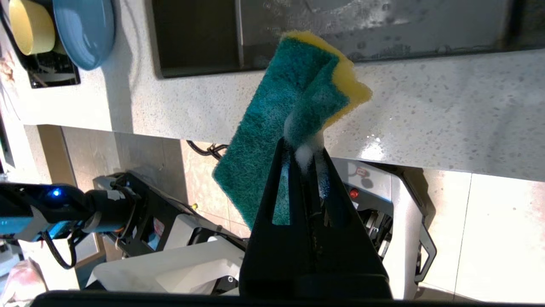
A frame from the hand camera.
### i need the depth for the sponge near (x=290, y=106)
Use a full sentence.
The sponge near (x=290, y=106) lies at roughly 11.8 cm from the camera.

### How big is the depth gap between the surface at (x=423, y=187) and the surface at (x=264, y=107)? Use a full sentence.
The surface at (x=423, y=187) sits deeper in the scene than the surface at (x=264, y=107), by 91.4 cm.

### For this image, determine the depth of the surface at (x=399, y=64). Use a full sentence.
The camera is separated from the surface at (x=399, y=64) by 25.4 cm.

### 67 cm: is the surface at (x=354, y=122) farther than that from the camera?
no

